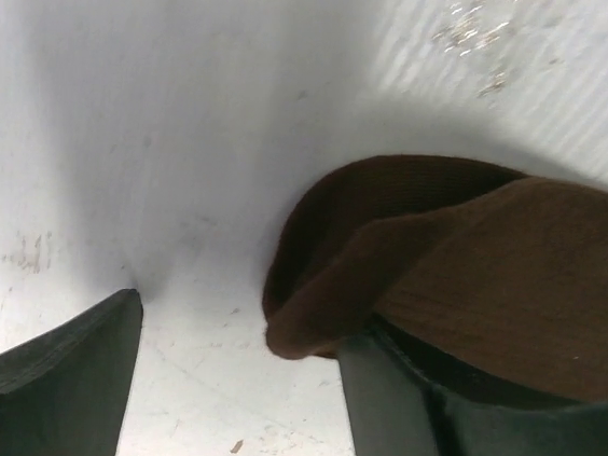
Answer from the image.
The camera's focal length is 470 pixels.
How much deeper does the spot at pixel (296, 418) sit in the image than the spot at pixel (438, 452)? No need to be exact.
13 centimeters
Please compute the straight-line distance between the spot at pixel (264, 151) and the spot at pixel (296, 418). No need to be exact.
13 centimeters
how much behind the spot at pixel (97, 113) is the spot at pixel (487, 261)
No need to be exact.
3 centimeters
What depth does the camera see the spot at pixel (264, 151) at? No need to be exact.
12 centimeters
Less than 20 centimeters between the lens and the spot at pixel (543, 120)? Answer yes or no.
Yes
